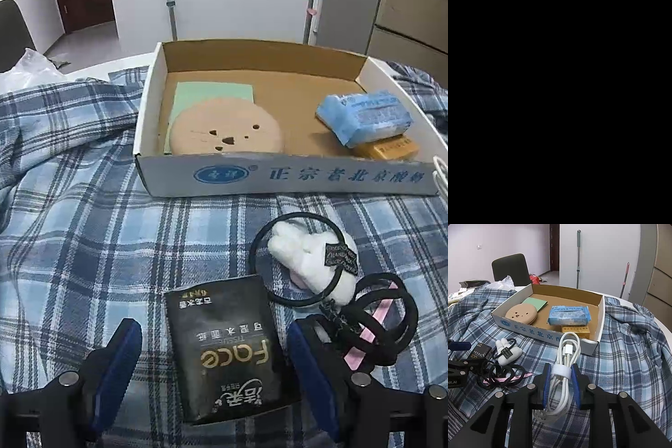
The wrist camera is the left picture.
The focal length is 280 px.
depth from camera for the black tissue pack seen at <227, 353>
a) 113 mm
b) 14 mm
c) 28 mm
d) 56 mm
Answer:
a) 113 mm
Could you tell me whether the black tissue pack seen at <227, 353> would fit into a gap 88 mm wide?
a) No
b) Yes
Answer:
b) Yes
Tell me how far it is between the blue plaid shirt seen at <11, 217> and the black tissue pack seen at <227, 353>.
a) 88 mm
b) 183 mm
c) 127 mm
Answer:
b) 183 mm
